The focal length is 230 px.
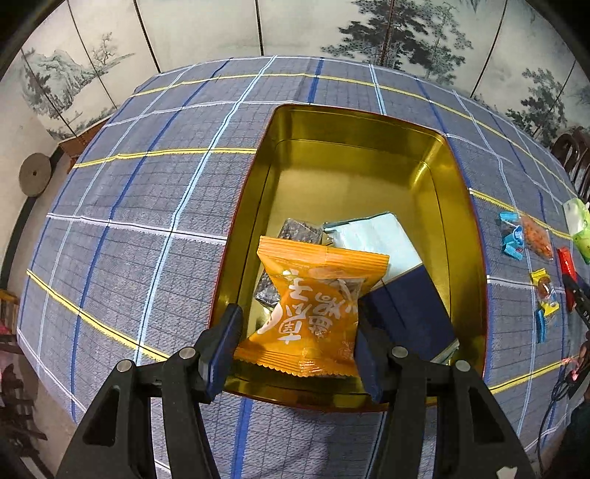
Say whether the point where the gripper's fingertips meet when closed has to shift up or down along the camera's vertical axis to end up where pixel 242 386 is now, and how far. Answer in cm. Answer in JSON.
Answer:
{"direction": "down", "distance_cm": 4.1}

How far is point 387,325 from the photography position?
0.389 ft

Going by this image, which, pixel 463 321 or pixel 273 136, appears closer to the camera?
pixel 463 321

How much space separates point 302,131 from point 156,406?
0.293m

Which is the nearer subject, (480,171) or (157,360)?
(157,360)

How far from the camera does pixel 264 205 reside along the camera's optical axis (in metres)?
0.191

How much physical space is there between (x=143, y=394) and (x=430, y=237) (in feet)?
0.751

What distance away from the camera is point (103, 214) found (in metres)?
0.203

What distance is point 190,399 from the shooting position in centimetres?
5.1

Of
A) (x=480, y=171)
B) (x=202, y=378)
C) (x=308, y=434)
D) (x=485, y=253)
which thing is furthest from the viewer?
(x=480, y=171)

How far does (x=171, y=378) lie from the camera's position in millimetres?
57

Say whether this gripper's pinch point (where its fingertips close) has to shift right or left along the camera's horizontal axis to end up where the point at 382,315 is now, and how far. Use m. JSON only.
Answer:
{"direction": "right", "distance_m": 0.051}

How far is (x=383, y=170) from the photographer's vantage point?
8.33 inches

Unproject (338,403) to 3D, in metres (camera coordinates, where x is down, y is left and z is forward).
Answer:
(0.084, -0.024, 0.103)

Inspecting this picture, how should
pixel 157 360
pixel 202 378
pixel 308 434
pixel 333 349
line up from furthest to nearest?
1. pixel 157 360
2. pixel 308 434
3. pixel 333 349
4. pixel 202 378

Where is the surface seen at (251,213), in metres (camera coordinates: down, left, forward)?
(-0.027, 0.032, 0.165)

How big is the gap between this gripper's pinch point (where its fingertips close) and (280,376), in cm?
5.0

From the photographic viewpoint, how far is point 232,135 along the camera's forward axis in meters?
0.239

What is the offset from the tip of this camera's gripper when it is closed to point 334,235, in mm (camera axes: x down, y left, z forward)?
(-44, -26, 13)

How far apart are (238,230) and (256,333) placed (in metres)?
0.069

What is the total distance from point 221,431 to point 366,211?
0.218 m

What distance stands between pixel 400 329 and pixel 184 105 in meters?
0.404

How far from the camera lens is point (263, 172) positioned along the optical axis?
18.1 cm

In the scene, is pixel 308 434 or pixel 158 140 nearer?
pixel 308 434

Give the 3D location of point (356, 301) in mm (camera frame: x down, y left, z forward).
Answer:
(22, -27, 95)

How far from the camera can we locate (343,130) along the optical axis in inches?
8.07

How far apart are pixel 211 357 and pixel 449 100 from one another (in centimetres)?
53.2
